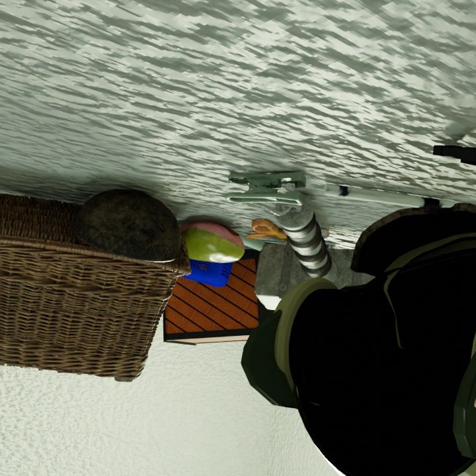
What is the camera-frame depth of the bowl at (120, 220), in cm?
66.8
